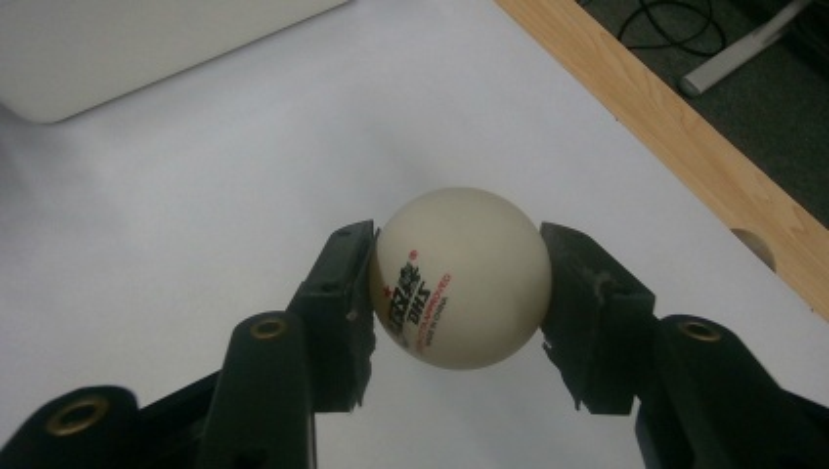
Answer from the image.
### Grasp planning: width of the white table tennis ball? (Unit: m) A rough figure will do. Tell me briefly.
Best guess: 0.04m.

